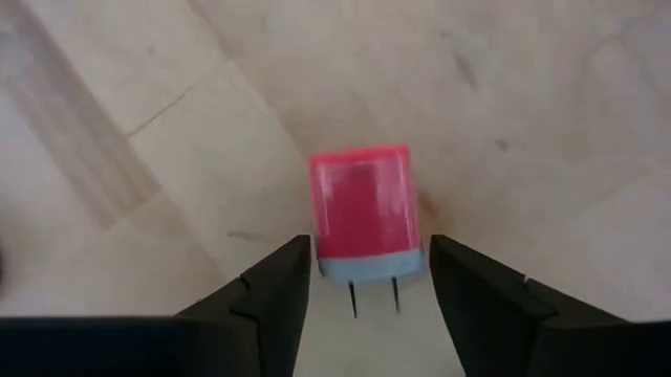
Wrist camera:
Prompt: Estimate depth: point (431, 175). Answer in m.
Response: roughly 0.117 m

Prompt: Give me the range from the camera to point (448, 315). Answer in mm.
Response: roughly 92 mm

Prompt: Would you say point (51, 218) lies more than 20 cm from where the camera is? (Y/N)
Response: N

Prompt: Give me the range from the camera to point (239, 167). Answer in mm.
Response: roughly 118 mm

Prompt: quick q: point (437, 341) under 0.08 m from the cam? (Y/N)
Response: N

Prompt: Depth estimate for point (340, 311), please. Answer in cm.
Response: roughly 12.4 cm

